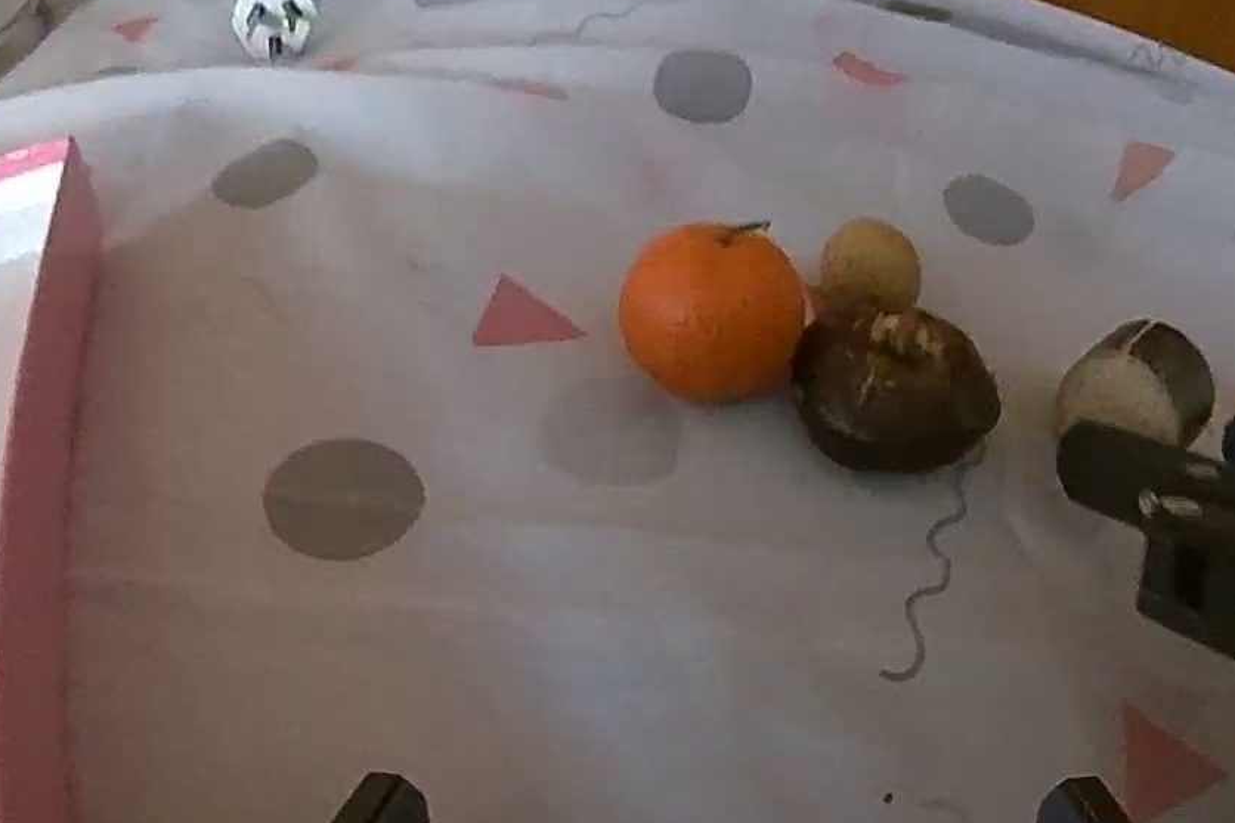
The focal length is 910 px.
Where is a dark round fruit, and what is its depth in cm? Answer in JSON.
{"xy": [888, 387], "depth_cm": 18.0}
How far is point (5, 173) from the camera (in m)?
0.16
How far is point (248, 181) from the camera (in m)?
0.21
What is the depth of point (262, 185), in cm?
20.6
